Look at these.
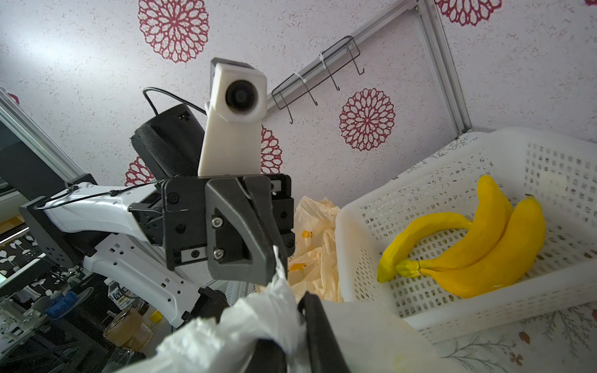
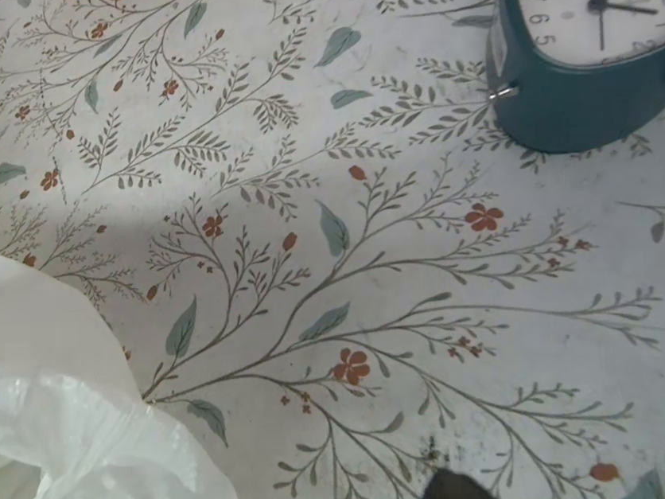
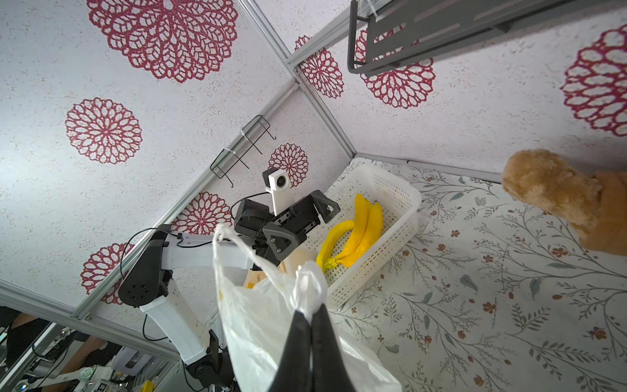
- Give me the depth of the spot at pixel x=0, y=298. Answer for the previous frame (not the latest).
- About 23.2 cm.
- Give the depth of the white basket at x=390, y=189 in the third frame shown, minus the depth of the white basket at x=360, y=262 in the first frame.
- 15.7 cm.
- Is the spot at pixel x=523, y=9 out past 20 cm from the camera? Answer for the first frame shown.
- Yes.
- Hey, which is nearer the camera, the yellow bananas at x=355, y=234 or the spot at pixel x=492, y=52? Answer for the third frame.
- The spot at pixel x=492, y=52.
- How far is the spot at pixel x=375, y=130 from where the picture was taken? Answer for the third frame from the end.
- About 68.1 cm.
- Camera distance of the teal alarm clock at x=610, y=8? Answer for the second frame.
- About 25.4 cm.
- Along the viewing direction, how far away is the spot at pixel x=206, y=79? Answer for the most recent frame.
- About 70.0 cm.
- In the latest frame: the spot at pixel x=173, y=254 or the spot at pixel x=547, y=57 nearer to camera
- The spot at pixel x=547, y=57.
